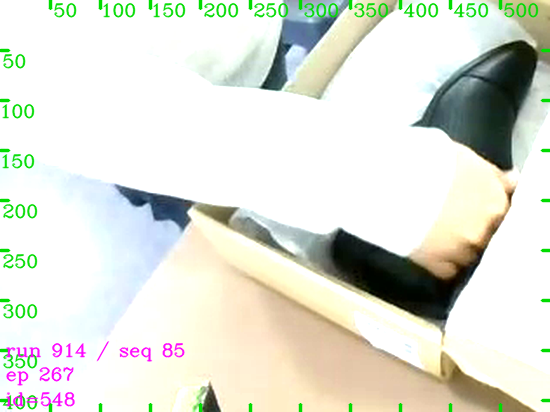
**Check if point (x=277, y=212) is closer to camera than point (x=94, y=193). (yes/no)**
yes

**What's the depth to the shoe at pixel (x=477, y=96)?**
491 millimeters

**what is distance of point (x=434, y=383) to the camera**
484 millimeters

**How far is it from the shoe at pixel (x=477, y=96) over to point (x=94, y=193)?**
1562 millimeters

